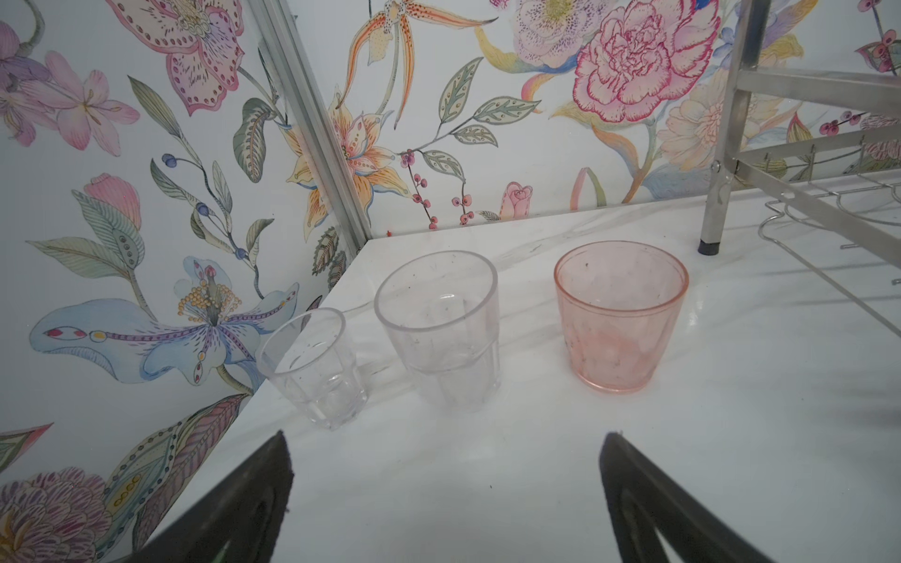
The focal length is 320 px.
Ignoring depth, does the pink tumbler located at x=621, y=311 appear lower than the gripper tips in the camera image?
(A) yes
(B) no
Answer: (B) no
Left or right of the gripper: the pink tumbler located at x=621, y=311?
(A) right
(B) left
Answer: (A) right
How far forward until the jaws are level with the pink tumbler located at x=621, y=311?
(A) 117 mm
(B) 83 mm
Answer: (B) 83 mm
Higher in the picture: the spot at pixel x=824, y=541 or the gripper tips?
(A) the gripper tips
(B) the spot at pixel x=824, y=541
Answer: (A) the gripper tips
